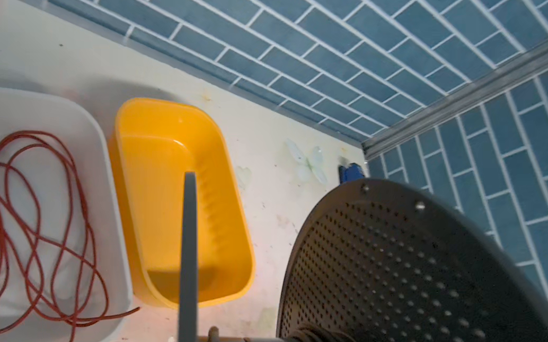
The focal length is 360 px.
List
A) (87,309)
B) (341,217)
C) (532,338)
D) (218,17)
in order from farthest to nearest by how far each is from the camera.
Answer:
(218,17) → (87,309) → (341,217) → (532,338)

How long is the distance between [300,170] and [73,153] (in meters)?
0.442

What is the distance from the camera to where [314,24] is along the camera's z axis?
63.8 cm

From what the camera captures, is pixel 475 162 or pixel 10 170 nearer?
pixel 10 170

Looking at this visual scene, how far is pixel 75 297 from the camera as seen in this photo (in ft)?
1.071

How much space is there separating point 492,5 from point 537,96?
209 mm

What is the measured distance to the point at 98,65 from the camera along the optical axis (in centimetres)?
47.6

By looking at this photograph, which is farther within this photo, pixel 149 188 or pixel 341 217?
pixel 149 188

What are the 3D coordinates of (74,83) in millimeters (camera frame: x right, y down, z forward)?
(-261, -109, 437)

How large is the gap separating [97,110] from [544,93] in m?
0.773

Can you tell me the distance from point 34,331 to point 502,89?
2.918 ft

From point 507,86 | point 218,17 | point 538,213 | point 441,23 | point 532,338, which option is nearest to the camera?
point 532,338

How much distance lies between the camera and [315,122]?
87.0 cm

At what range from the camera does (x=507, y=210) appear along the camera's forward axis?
0.780 metres

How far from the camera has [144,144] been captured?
476 mm

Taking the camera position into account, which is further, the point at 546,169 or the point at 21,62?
the point at 546,169

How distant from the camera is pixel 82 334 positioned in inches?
11.52

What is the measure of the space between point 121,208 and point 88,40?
25.6 cm

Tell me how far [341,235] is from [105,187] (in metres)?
0.294

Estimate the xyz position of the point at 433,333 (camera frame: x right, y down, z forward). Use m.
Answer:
(0.038, 0.038, 0.096)

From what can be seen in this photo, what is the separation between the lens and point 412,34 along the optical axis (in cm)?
70.7

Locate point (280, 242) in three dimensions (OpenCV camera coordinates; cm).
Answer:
(0.5, 11.5, 60.7)

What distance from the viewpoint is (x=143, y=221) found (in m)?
0.429
